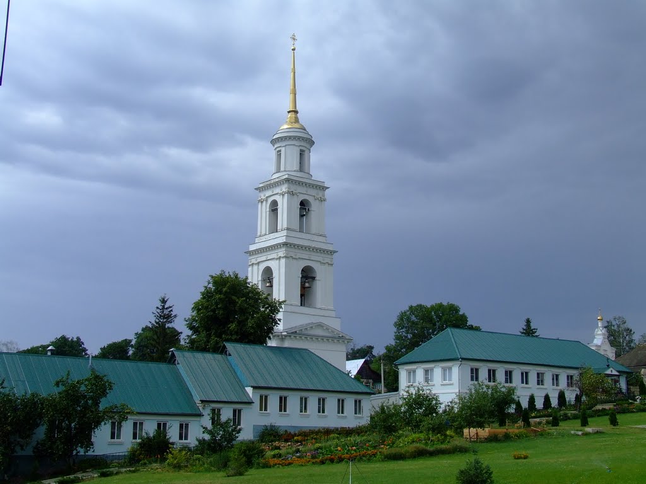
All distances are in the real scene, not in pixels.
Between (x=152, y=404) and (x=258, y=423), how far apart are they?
7.87 metres

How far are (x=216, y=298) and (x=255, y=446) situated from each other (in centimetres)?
2975

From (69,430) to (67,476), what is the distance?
8.95 feet

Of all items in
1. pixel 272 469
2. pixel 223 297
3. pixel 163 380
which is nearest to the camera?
pixel 272 469

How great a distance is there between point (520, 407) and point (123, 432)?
29674 mm

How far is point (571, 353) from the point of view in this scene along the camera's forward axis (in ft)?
247

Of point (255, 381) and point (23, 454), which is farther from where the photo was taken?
point (255, 381)

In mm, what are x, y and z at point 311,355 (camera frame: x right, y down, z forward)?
(-826, 8469, 62125)

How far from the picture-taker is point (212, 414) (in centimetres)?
4709

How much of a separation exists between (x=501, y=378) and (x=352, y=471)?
1484 inches

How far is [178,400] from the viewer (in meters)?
49.9

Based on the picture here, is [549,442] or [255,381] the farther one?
[255,381]

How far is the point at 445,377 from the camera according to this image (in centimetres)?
6700

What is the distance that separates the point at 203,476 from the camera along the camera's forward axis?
34781mm

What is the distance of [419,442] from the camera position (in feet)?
136

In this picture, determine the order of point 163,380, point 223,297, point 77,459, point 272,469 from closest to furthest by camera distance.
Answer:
point 272,469
point 77,459
point 163,380
point 223,297

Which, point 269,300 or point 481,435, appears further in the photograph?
point 269,300

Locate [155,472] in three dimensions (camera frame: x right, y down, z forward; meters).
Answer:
(-7.64, 10.54, 37.88)

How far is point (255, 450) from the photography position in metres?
38.8

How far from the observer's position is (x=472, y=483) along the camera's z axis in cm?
2469

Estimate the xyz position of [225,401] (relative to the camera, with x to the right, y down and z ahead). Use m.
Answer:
(-5.98, 9.82, 51.00)

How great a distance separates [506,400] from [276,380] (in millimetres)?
15023

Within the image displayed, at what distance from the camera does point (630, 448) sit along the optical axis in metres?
35.2
